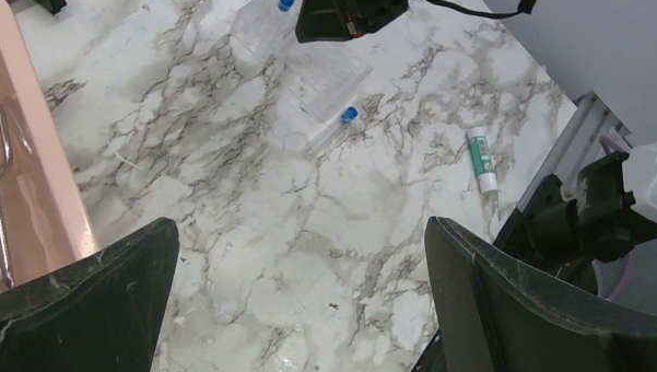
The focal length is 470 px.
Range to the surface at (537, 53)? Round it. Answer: 74 cm
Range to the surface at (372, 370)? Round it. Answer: 42 cm
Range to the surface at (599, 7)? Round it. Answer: 65 cm
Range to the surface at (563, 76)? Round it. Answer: 74 cm
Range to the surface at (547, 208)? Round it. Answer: 58 cm
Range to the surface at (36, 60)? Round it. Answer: 38 cm
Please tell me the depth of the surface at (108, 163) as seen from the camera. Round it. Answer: 38 cm
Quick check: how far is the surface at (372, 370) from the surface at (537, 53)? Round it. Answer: 58 cm
